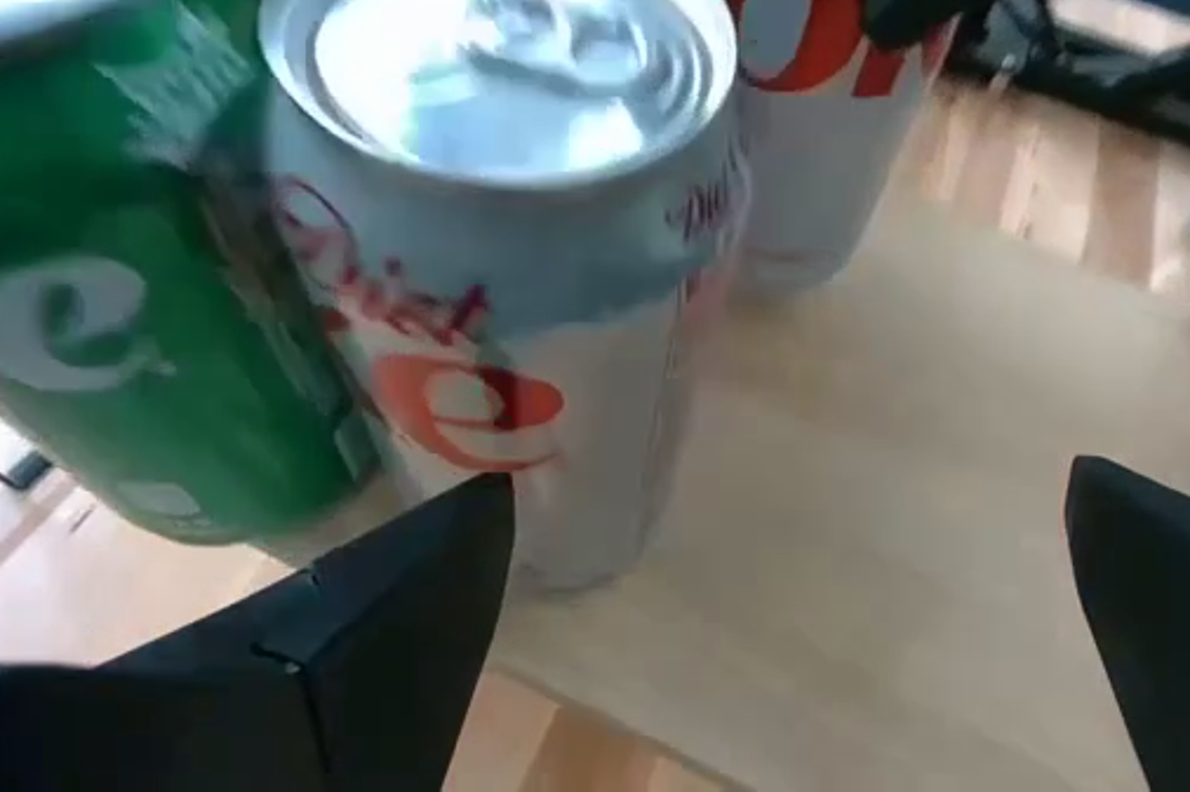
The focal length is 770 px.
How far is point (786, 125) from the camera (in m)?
0.159
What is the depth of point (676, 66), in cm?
9.4
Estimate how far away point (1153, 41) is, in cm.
59.6
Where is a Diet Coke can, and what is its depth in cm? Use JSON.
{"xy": [506, 170], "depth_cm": 8.1}
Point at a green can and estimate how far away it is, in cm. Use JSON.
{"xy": [125, 330], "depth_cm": 10.7}
